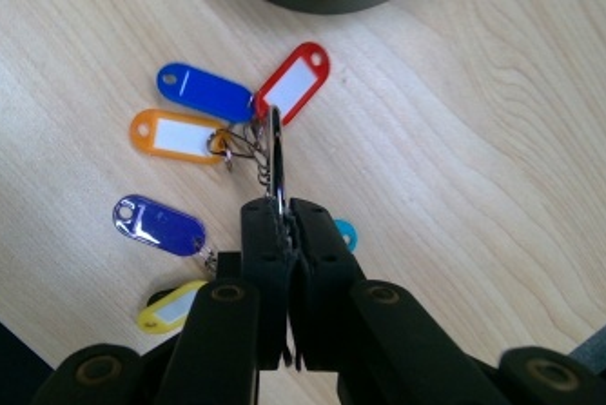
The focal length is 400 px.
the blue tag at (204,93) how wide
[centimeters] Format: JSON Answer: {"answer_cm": 1.8}
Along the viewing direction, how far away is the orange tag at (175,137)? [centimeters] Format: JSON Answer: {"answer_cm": 19.1}
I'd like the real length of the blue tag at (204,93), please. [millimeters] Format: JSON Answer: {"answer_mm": 45}
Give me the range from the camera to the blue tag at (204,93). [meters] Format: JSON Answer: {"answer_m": 0.184}
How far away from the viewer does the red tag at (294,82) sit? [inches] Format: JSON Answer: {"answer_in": 7.6}
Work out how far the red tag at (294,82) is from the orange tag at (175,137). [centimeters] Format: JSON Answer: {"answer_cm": 6.4}
